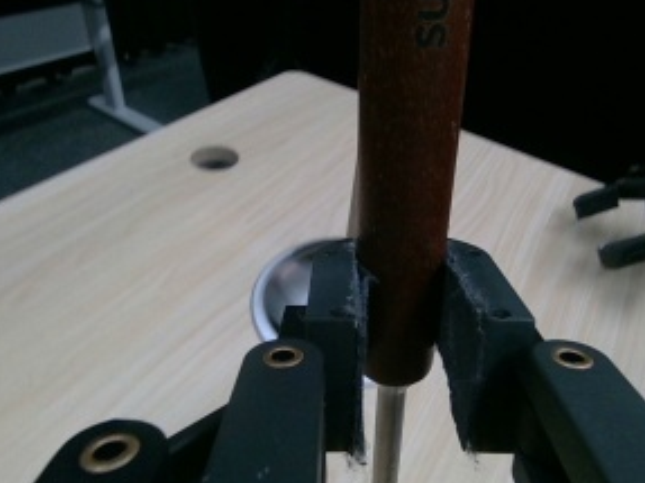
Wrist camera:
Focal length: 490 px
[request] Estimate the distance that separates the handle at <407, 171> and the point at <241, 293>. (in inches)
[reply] 12.1 in
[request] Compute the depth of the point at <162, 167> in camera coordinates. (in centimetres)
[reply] 49.5 cm
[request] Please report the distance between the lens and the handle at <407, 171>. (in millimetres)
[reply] 84 mm
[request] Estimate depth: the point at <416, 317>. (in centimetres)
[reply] 9.5 cm
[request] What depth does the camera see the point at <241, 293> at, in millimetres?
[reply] 378 mm
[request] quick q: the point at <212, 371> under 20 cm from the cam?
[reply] no
